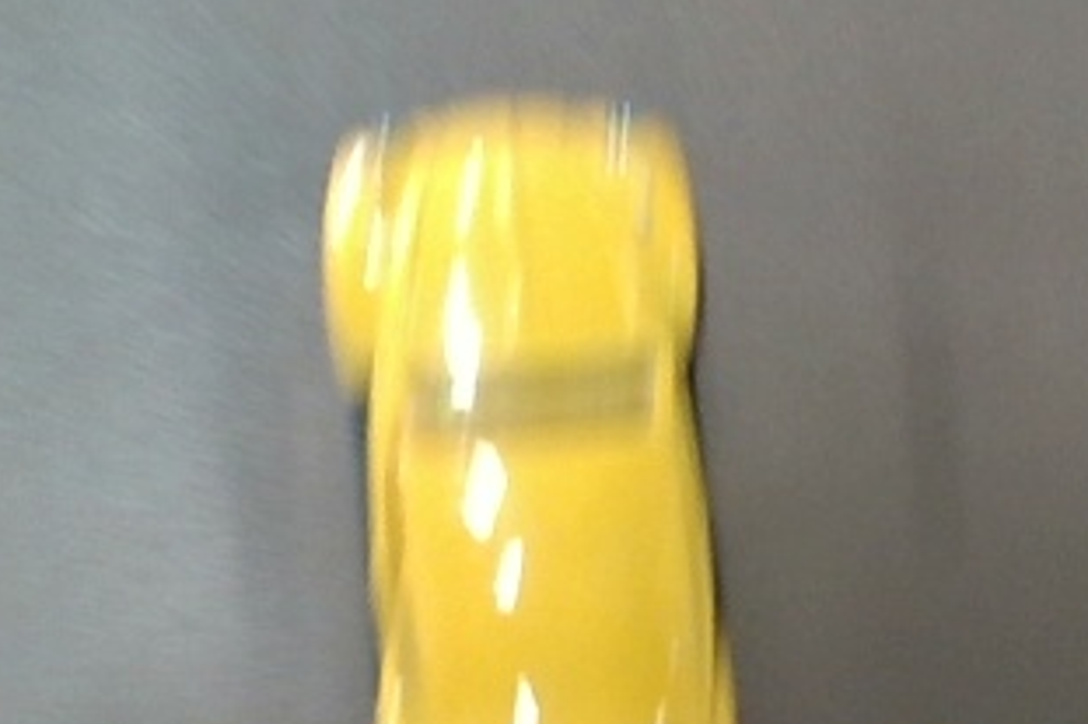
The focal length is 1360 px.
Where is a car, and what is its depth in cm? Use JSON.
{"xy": [533, 550], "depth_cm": 15.5}
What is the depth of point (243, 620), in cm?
18.6
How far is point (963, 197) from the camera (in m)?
0.200
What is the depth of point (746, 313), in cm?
19.6
